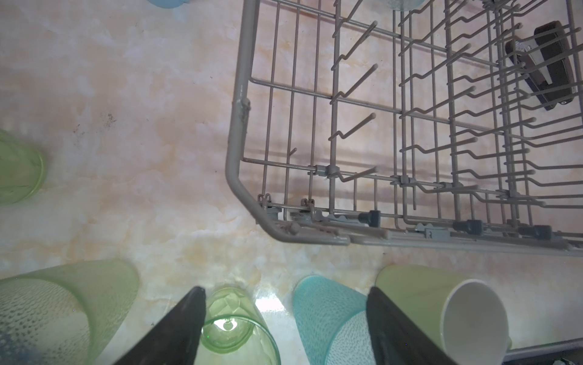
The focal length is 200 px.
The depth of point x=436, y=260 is 31 cm.
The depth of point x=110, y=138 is 22 cm.
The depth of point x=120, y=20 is 24 cm.
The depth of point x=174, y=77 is 25 cm.
